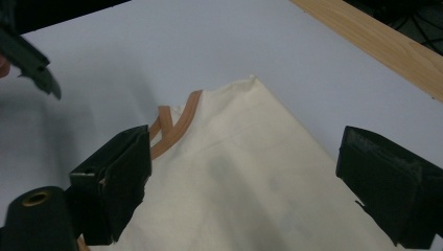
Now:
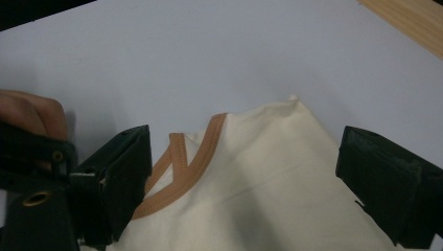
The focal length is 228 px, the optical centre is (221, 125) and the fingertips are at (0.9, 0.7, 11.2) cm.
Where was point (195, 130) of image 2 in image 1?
[178, 103]
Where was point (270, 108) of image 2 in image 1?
[235, 85]
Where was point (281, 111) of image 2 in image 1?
[243, 87]
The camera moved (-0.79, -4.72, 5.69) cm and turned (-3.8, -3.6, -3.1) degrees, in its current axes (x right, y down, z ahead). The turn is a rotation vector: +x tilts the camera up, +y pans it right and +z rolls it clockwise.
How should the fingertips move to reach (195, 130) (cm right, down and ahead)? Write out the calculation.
Match in image 1: (178, 103)
Lens distortion: small
Without the rotation = (178, 103) rotated by (3.8, 3.6, 3.1) degrees = (194, 86)
Disparity in y = 86 - 130 = -44 px
Pixels from centre = 86 - 125 = -39 px
Depth = (focal length · move down - pixels from centre · move ahead) / disparity = (228 · (-4.72) - (-39) · 5.69) / (-44) = (-1076.16 - (-221.91)) / (-44) = -854.25 / (-44) = 19.4 cm
Right of the camera = (x - centre x) · depth / focal length = (195 - 221) · 19.4 / 228 = -2.2 cm
Down from the camera = (y - centre y) · depth / focal length = (130 - 125) · 19.4 / 228 = 0.4 cm
From the fingertips = (right, down, depth) - fingertips = (-2.2, 0.4, 19.4) - (0.9, 0.7, 11.2) = (-3.1, -0.3, 8.2) cm
Between the fingers? no
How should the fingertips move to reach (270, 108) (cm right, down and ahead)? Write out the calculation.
Match in image 1: (235, 85)
Lens distortion: small
Without the rotation = (235, 85) rotated by (3.8, 3.6, 3.1) degrees = (252, 70)
Disparity in y = 70 - 108 = -38 px
Pixels from centre = 70 - 125 = -55 px
Depth = (focal length · move down - pixels from centre · move ahead) / disparity = (228 · (-4.72) - (-55) · 5.69) / (-38) = (-1076.16 - (-312.95)) / (-38) = -763.21 / (-38) = 20.1 cm
Right of the camera = (x - centre x) · depth / focal length = (270 - 221) · 20.1 / 228 = 4.3 cm
Down from the camera = (y - centre y) · depth / focal length = (108 - 125) · 20.1 / 228 = -1.5 cm
From the fingertips = (right, down, depth) - fingertips = (4.3, -1.5, 20.1) - (0.9, 0.7, 11.2) = (3.4, -2.2, 8.9) cm
Between the fingers? no
